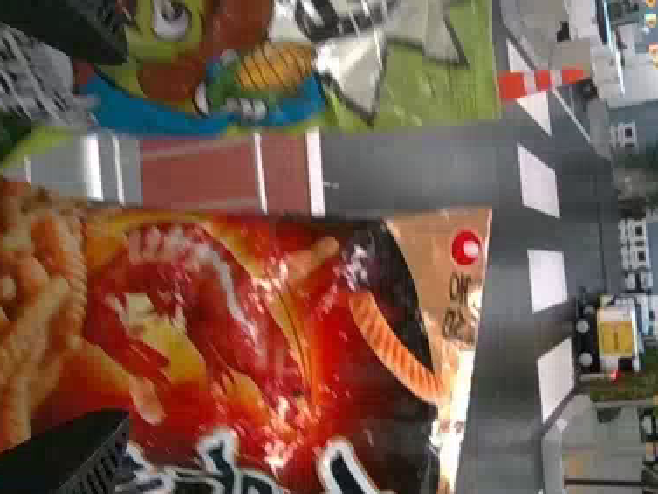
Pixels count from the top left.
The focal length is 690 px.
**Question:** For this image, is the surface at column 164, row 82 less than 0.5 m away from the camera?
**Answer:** Yes

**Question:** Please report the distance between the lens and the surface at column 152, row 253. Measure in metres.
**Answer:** Approx. 0.255 m

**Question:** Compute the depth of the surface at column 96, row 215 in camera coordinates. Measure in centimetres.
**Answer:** Approx. 26.5 cm

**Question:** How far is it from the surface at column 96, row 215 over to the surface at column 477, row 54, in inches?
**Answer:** Approx. 6.0 in

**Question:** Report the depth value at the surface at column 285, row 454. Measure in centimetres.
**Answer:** Approx. 22.4 cm

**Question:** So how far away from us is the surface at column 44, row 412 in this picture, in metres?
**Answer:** Approx. 0.239 m

